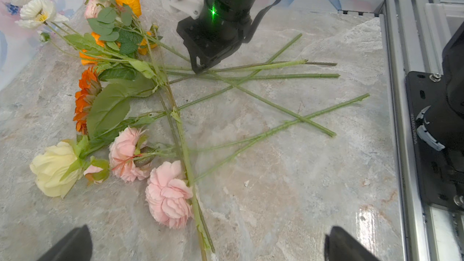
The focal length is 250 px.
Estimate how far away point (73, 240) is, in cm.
8.2
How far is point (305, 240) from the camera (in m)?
0.29
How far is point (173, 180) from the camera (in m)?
0.30
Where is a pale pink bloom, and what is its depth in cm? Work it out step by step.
Pixel: (121, 156)
Opposite edges: (123, 130), (131, 181)
Apparent size = √((131 − 123)² + (181 − 130)²) = 52 px
Actual size ≈ 6.7 cm
Depth = focal length × actual size / apparent size = 250 × 6.7 / 52 = 32.2 cm
